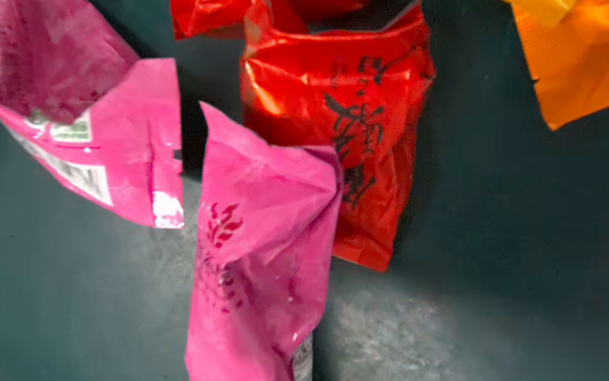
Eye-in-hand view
Q: How much distance separates the camera from point column 565, row 282 in cm? Round it. Leave out the unit.
A: 15
Q: Find the distance between point column 442, row 24 and the camera. Answer in cm. Round it. Leave out the unit.
A: 15
Q: How far does point column 442, row 24 sit from point column 345, row 165 in cm? Round it. Leave out the unit.
A: 6
Q: distance from point column 107, row 154 to point column 310, row 149 in cm? Round it. Leave out the unit.
A: 7
Q: how far away is point column 107, row 154 from the camera in this shot
Answer in cm. Round it. Leave out the unit.
A: 14
Q: Find the real distance, not the image one, between point column 447, row 144 and point column 478, row 40. Answer in cm. Round it. Leave out the unit.
A: 3
Q: Range to point column 447, row 144 in cm? Round it. Leave out the unit.
A: 16
Q: Which is further into the scene, point column 478, row 40 or point column 310, row 149?
A: point column 478, row 40
